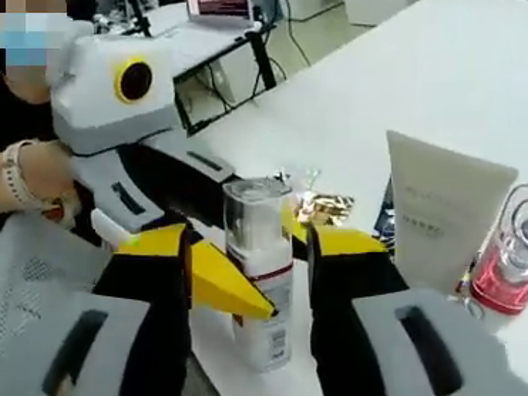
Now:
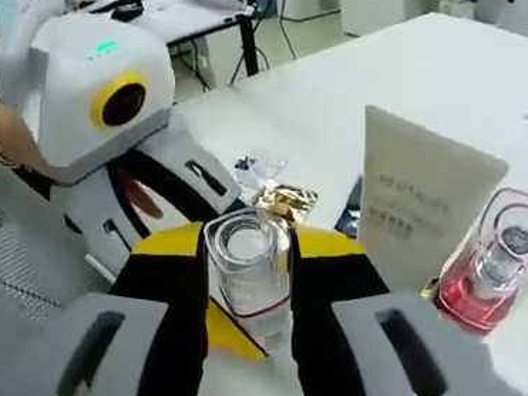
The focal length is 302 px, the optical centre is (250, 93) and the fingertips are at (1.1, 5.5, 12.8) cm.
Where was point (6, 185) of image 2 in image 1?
[57, 239]
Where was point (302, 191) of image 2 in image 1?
[338, 198]
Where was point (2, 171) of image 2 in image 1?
[47, 225]
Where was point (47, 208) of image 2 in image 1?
[97, 252]
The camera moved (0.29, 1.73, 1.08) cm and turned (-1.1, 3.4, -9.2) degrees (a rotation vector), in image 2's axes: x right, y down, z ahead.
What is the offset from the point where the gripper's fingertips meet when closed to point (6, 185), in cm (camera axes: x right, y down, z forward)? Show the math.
Match in image 1: (57, 239)
Lens distortion: too large to triangulate
Depth ~ 20.7 cm
Right of the camera ~ -23.3 cm
Down from the camera ~ 8.8 cm
From the fingertips = (right, down, depth) - fingertips = (-23.3, 8.8, 20.7) - (1.1, 5.5, 12.8) = (-24.4, 3.3, 7.9) cm
Is that point where the fingertips would close? no
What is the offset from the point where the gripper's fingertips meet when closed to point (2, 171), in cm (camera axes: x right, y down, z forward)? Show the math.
Match in image 1: (47, 225)
Lens distortion: too large to triangulate
Depth ~ 21.1 cm
Right of the camera ~ -24.1 cm
Down from the camera ~ 7.6 cm
From the fingertips = (right, down, depth) - fingertips = (-24.1, 7.6, 21.1) - (1.1, 5.5, 12.8) = (-25.2, 2.1, 8.3) cm
Is that point where the fingertips would close? no
